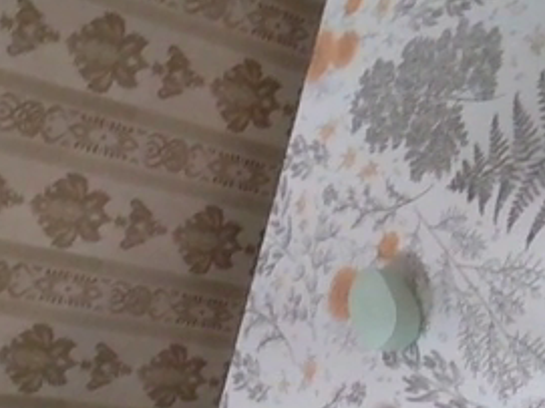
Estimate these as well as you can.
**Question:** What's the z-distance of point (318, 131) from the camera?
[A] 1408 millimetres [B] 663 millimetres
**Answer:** [B]

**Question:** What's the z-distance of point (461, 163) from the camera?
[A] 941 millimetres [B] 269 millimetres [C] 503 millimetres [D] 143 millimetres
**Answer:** [C]

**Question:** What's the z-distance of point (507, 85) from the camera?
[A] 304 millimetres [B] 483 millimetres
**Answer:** [B]

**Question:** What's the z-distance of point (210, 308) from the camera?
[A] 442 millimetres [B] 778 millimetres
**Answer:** [B]

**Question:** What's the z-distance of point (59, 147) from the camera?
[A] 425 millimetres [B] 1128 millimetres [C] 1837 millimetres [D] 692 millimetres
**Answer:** [D]

